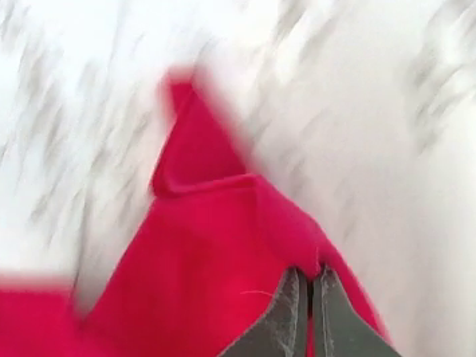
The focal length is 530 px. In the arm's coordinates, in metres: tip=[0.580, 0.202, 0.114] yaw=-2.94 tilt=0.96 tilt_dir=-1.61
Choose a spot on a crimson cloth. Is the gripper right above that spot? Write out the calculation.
Crimson cloth: at (196, 277)
Where the gripper would land: (255, 267)
Gap right in the picture ≈ -0.023 m
Gap up in the picture ≈ -0.004 m
Picture right, in the arm's axes = (cos(yaw), sin(yaw)) = (cos(-2.94), sin(-2.94)) = (-0.980, -0.200)
Picture up, in the arm's axes = (-sin(yaw), cos(yaw)) = (0.200, -0.980)
Move = gap right × picture right + gap up × picture up = -0.023 × (-0.980, -0.200) + (-0.004) × (0.200, -0.980) = (0.022, 0.009) m
Target = tip + move = (0.580, 0.202) + (0.022, 0.009) = (0.602, 0.211) m
Distance to move = √(0.022² + 0.009²) = 0.024 m
Lined up (within 0.02 m)? 0.024 ≥ 0.02, so no
